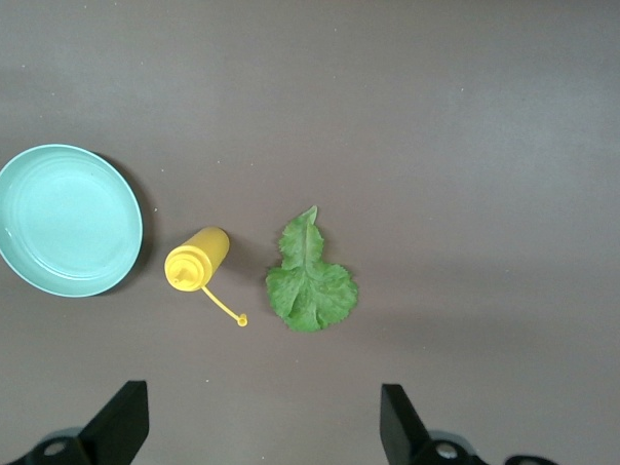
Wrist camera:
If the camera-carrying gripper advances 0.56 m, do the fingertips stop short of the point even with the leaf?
No.
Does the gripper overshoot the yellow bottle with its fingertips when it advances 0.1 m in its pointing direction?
No.
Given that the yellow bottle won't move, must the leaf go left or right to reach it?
left
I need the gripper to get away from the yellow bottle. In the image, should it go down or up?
down
